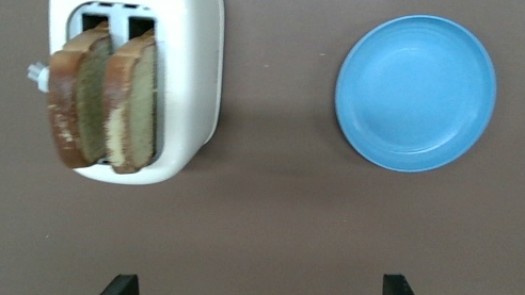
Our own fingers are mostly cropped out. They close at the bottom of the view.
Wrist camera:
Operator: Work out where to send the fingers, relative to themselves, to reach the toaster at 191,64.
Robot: Left: 7.9 centimetres / up: 10.1 centimetres / forward: 22.8 centimetres.
